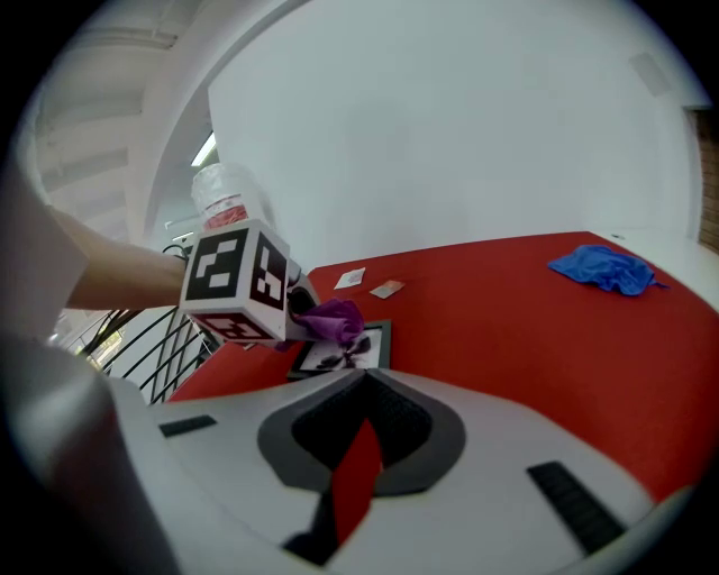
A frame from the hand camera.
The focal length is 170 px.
Tell me the distance from the viewpoint to the surface at (x=464, y=326). Measure in metres. Answer in a sentence.
The depth is 0.234 metres.
i need the depth for the surface at (x=392, y=207)
Measure in metres. Tell me briefly.
0.570 metres.
Can you tell how far the surface at (x=456, y=322) is from the camera? Measure in metres. Answer in a sentence.
The depth is 0.246 metres.
From the camera, how far is the surface at (x=275, y=338)? Measure in metres. Tell me briefly.
Around 0.132 metres.
Who's closer to the camera, the surface at (x=283, y=145) or the surface at (x=283, y=300)? Answer in a sentence.
It's the surface at (x=283, y=300).
Where along the depth axis is the surface at (x=258, y=208), counting from the camera? Measure in metres. Answer in a sentence.
That's 0.604 metres.
Let me check the distance from the surface at (x=456, y=322) to the surface at (x=464, y=326). Measure in metres. Tell me briefly.
Roughly 0.014 metres in a straight line.
